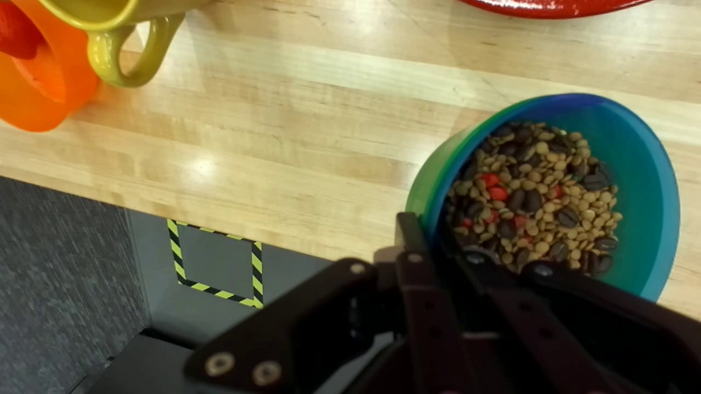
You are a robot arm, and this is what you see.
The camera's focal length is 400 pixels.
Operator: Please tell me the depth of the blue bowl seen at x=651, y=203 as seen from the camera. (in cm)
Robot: 18.7 cm
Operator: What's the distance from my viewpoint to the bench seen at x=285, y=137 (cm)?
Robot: 34.8 cm
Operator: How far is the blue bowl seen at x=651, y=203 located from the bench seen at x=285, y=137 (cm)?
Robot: 26.1 cm
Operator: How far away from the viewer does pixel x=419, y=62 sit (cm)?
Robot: 29.0 cm
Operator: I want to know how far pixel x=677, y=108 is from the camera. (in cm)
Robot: 26.4 cm
